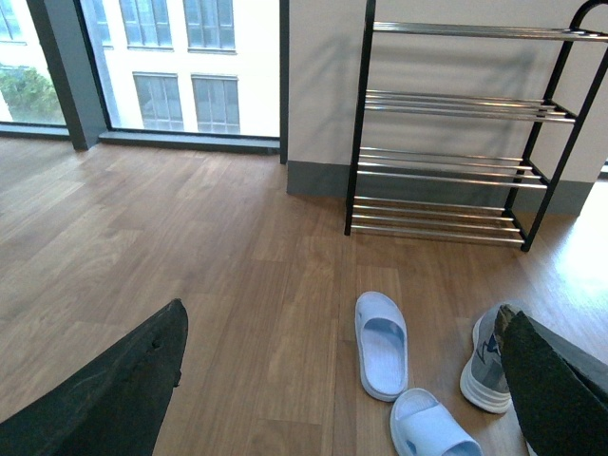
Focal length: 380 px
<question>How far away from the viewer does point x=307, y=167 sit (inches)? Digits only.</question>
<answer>46.8</answer>
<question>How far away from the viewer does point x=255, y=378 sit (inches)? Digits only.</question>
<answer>26.4</answer>
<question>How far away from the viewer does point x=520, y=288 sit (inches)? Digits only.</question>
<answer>33.7</answer>
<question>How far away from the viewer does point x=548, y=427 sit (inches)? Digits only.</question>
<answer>3.1</answer>
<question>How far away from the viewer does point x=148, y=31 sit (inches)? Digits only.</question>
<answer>76.1</answer>
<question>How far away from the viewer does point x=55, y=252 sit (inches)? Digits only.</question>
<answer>38.4</answer>
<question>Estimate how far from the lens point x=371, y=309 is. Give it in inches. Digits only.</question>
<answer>28.9</answer>
